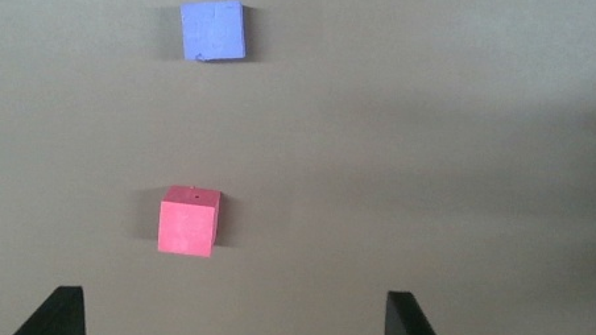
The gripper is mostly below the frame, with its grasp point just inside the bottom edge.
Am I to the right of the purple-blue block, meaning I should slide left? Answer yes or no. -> yes
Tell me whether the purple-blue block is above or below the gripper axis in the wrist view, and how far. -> 13.4 centimetres up
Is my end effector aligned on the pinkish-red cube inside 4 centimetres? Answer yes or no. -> no
